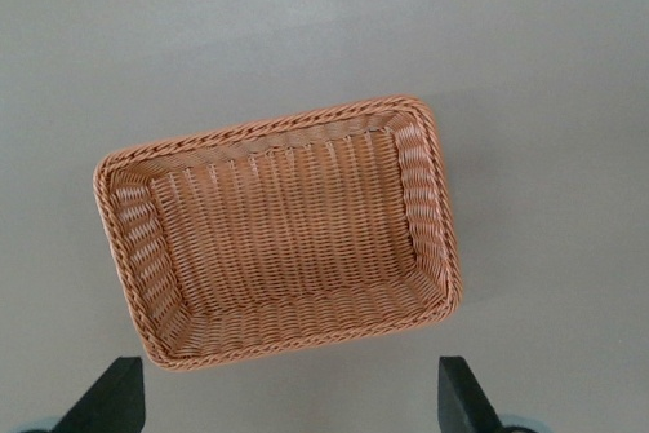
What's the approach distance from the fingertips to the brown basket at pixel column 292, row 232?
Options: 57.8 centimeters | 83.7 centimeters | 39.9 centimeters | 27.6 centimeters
39.9 centimeters
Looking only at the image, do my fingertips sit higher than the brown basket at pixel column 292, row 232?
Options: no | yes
no
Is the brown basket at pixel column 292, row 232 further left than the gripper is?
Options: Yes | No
Yes
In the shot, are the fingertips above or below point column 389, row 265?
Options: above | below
below
